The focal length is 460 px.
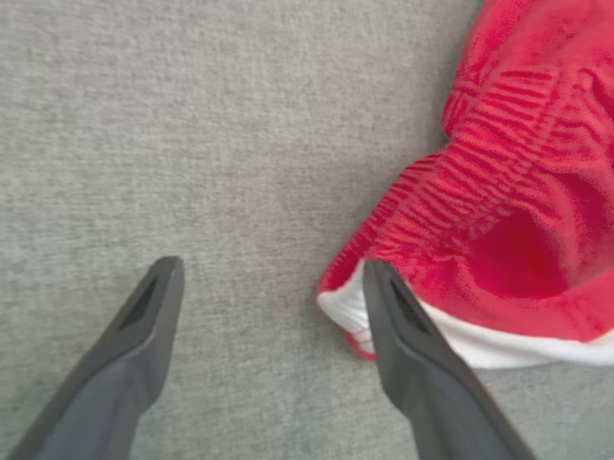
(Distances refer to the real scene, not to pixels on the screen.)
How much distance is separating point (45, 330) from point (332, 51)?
11.8 cm

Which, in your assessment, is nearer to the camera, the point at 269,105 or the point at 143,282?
the point at 143,282

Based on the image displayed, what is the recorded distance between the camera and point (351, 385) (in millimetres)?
131

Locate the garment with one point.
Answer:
(594, 114)

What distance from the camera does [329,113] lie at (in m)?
0.144

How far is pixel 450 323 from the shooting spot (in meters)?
0.141

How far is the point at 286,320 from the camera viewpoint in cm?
12.4

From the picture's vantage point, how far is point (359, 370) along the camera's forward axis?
5.26 inches

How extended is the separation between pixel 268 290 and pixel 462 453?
0.067m

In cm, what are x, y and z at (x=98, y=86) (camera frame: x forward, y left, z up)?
(10.9, 5.2, 3.6)

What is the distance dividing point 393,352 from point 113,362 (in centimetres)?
4.9

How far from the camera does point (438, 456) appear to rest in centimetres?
6.9

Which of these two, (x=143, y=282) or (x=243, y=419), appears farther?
(x=243, y=419)

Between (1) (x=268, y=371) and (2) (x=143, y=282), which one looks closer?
(2) (x=143, y=282)

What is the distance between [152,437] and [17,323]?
4.0cm

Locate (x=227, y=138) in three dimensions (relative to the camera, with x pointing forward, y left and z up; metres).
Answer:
(0.124, 0.022, 0.025)

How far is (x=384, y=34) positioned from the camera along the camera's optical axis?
16.5 centimetres

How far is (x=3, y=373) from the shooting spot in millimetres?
88
